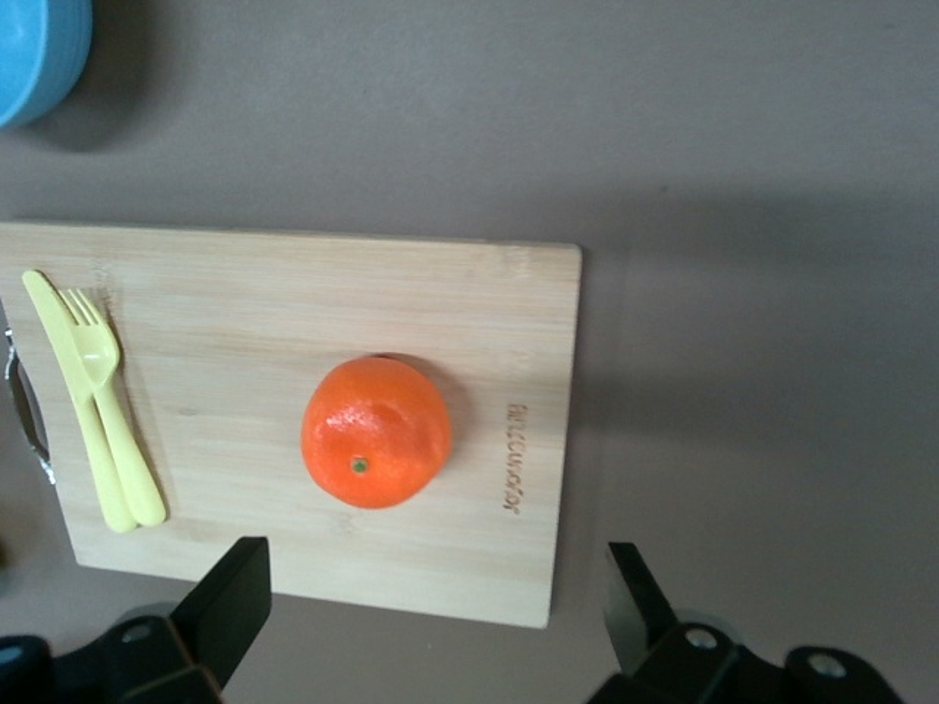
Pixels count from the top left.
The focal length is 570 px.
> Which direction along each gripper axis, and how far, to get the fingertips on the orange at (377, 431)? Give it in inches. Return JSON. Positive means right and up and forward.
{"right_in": -1.4, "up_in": 0.8, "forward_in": 4.0}
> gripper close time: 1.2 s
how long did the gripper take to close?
1.2 s
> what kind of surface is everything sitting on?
a plain grey tabletop or counter
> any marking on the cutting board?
Yes, there's a line of brown lettering near its right end.
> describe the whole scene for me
A light wooden cutting board lies on a grey surface, with an orange citrus fruit and a pale yellow-green knife and fork on it. Part of a blue round container shows in the top left corner. Two black gripper fingers reach in from the bottom edge.
